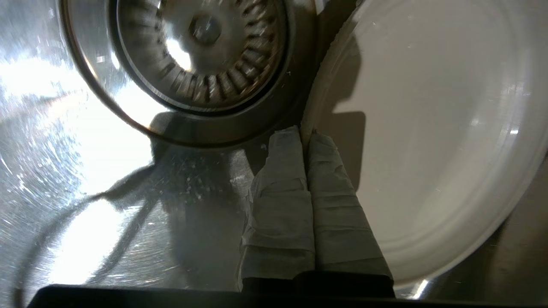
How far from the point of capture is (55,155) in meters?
0.161

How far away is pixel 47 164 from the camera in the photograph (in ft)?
0.528
